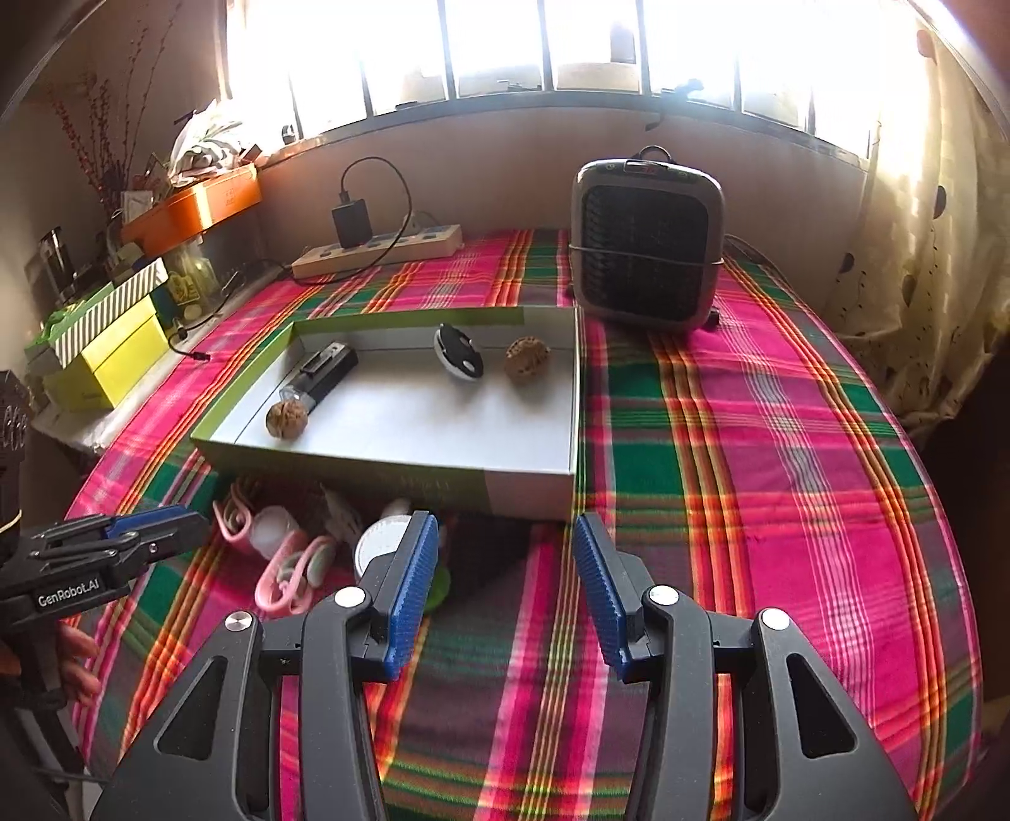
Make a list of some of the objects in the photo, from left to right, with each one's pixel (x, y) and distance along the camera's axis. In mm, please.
glass jar: [192, 284], 460 mm
pink plastic clip: [234, 518], 178 mm
pink plastic clip: [294, 596], 146 mm
black plastic device: [326, 367], 266 mm
black power adapter: [351, 220], 465 mm
white round lid: [383, 537], 147 mm
green white cardboard box: [399, 424], 239 mm
white power strip: [436, 242], 456 mm
black white computer mouse: [456, 352], 247 mm
gray portable heater: [647, 239], 244 mm

